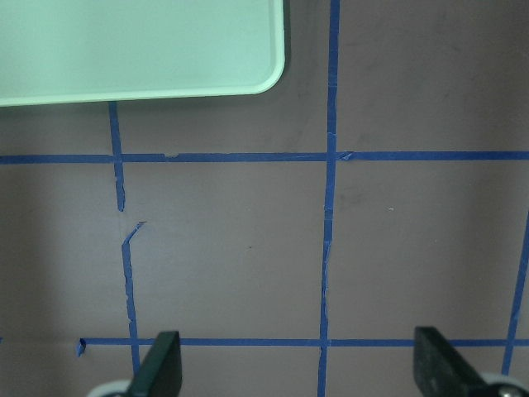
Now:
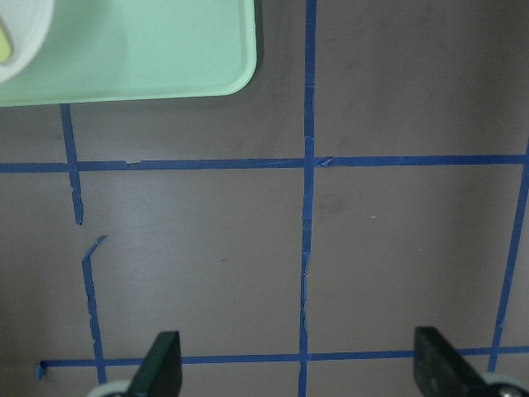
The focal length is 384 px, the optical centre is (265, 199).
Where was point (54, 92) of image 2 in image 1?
[103, 91]
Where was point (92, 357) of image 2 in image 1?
[128, 336]
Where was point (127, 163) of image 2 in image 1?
[166, 155]
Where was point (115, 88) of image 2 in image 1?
[157, 87]
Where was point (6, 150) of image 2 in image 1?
[59, 142]
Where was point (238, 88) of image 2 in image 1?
[267, 87]
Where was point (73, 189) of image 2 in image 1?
[116, 179]
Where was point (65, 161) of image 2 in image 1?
[111, 153]
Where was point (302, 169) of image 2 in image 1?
[324, 162]
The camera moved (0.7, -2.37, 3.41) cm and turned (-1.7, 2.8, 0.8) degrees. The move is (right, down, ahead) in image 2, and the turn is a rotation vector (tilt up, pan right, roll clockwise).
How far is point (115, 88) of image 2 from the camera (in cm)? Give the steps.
In image 1: (157, 87)
Lens distortion: small
Corrected for the turn = (157, 87) rotated by (1.7, -2.8, -0.8) degrees = (134, 74)
Disparity in x = 134 - 115 = 19 px
Pixels from centre = 134 - 265 = -131 px
Depth = (focal length × move right - pixels from centre × move ahead) / disparity = (384 × 0.7 - (-131) × 3.41) / 19 = (268.8 - (-446.71)) / 19 = 715.51 / 19 = 37.7 cm
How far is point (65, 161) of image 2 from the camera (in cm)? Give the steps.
In image 1: (111, 153)
Lens distortion: small
Corrected for the turn = (111, 153) rotated by (1.7, -2.8, -0.8) degrees = (87, 143)
Disparity in x = 87 - 65 = 22 px
Pixels from centre = 87 - 265 = -178 px
Depth = (focal length × move right - pixels from centre × move ahead) / disparity = (384 × 0.7 - (-178) × 3.41) / 22 = (268.8 - (-606.98)) / 22 = 875.78 / 22 = 39.8 cm
